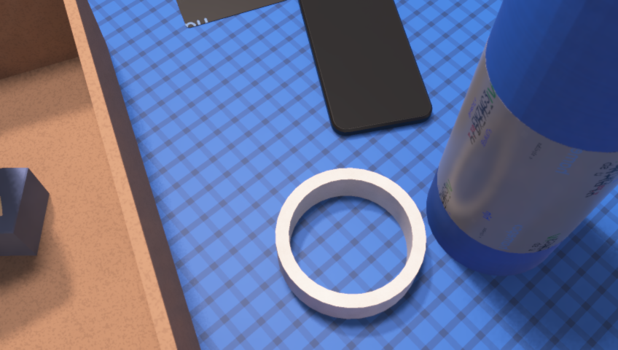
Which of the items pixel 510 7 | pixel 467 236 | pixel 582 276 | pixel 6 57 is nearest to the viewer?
pixel 510 7

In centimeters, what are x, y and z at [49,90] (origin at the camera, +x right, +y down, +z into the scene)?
(-19.0, -6.2, 45.4)

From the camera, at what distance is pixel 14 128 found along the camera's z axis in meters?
0.438

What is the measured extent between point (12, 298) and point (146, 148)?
0.129 metres

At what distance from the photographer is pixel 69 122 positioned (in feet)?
1.446

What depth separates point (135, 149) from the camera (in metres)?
0.396

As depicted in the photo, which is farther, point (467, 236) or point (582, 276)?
point (582, 276)

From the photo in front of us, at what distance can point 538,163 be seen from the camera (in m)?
0.274

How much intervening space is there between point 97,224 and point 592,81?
1.010ft

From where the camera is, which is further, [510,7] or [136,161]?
[136,161]

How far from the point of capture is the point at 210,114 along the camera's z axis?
1.470ft

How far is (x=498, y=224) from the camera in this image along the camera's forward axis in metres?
0.333

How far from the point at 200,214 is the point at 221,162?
1.64 inches

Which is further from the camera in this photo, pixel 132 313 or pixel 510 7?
pixel 132 313

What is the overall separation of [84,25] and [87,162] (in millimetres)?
117

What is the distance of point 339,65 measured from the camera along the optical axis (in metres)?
0.459

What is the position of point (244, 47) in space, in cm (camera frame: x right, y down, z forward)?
(-5.0, -9.8, 47.7)

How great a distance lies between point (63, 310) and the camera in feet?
1.236

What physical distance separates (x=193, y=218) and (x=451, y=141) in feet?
0.576

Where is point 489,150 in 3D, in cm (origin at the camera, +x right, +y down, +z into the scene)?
(8.6, -1.2, 29.3)

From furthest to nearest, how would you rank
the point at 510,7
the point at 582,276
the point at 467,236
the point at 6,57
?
the point at 6,57 → the point at 582,276 → the point at 467,236 → the point at 510,7

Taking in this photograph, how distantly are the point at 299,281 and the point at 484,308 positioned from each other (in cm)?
11.7

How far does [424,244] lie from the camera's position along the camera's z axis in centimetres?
37.5
